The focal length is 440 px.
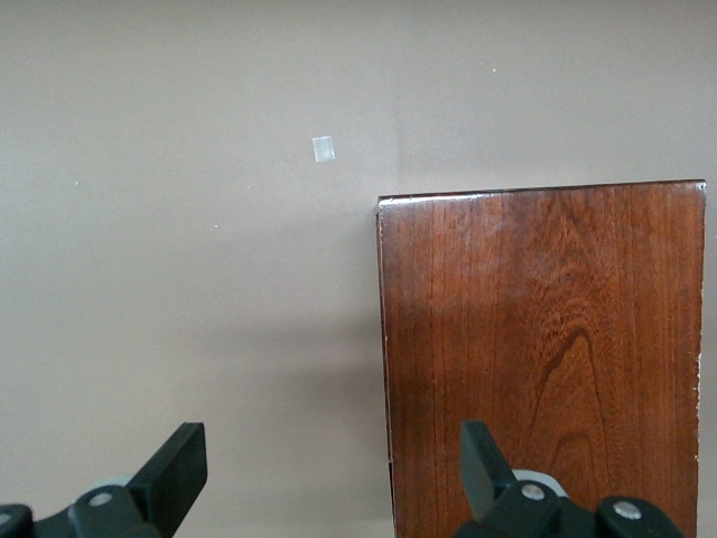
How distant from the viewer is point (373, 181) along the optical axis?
0.543 m

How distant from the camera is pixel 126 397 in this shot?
57.3 cm

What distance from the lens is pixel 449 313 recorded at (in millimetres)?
347

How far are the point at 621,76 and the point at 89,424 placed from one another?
817 mm

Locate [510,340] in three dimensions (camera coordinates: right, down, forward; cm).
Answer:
(12.0, 5.4, 35.0)

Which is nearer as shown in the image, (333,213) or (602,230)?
(602,230)

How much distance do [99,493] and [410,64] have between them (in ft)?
1.762

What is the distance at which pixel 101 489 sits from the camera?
0.377ft

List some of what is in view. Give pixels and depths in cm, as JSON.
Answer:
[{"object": "box", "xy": [549, 359], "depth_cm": 35.2}]

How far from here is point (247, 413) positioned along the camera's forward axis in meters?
0.574

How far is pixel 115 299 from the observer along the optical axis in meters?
0.560

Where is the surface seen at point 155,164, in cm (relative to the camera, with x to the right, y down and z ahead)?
(-25.9, -13.8, 54.1)

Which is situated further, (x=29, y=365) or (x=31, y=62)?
(x=29, y=365)

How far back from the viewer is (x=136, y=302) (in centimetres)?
56.0

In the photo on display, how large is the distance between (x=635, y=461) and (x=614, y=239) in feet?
0.618

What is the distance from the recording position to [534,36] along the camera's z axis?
0.525 m

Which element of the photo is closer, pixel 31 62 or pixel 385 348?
pixel 385 348

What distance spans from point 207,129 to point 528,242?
408mm
